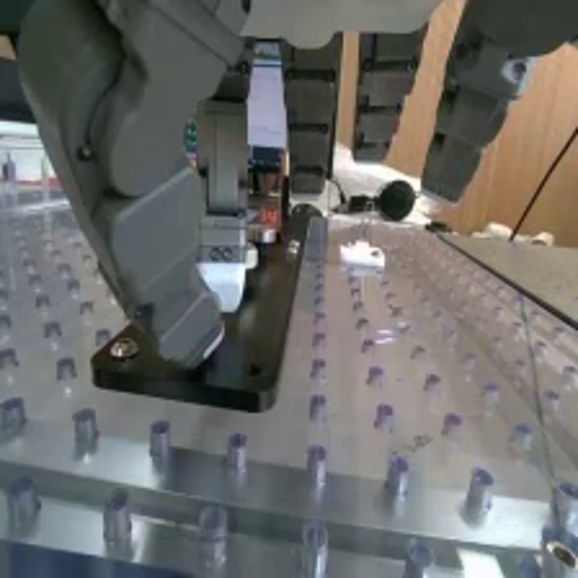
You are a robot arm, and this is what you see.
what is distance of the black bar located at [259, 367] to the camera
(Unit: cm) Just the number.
13.4
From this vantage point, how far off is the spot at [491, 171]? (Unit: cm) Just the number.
263.4
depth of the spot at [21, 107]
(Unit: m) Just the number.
1.168
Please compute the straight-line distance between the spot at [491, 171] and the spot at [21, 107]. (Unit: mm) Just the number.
2814
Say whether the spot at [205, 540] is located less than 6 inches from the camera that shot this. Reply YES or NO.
YES
